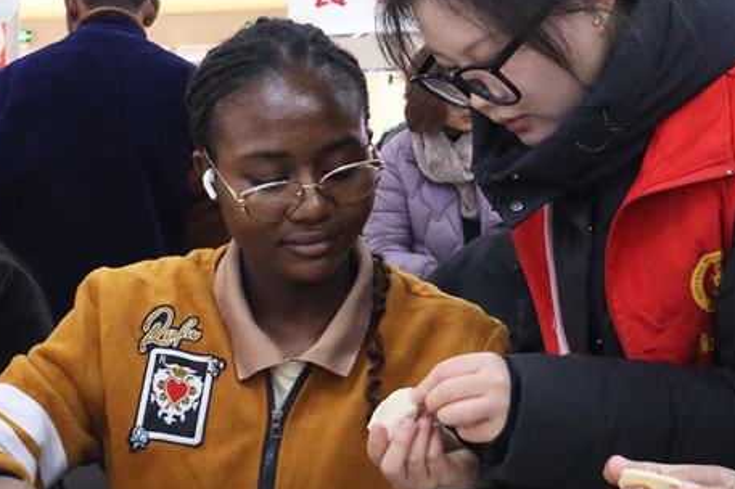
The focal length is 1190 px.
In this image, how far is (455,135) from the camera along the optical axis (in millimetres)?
2916

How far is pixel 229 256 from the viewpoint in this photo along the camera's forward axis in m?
1.65

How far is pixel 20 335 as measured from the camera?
1.72m

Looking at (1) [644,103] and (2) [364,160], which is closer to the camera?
(1) [644,103]

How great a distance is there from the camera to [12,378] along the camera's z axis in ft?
4.95

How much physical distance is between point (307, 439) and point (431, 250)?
151 cm

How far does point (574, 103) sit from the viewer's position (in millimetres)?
1386

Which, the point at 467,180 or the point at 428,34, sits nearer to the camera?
the point at 428,34

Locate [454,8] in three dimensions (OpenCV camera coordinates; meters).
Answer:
(0.09, -0.26, 1.35)

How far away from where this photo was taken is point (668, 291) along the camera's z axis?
133 centimetres

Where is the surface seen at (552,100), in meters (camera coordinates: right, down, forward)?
(0.21, -0.16, 1.38)

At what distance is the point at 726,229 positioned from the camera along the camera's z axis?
4.29 feet

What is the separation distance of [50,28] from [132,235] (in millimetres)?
8842

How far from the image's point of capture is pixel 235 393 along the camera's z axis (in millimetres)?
1535

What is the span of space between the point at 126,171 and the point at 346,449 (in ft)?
4.03

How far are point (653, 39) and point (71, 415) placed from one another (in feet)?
2.77

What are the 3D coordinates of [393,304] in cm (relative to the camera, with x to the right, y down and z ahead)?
(3, 8, 162)

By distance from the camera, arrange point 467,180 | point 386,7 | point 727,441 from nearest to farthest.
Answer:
point 727,441 → point 386,7 → point 467,180

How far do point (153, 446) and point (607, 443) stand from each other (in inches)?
24.1

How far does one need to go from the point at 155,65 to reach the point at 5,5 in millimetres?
1947

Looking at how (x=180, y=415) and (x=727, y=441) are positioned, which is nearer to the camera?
(x=727, y=441)

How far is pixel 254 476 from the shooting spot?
1513 millimetres

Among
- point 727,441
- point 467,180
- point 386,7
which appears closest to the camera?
point 727,441
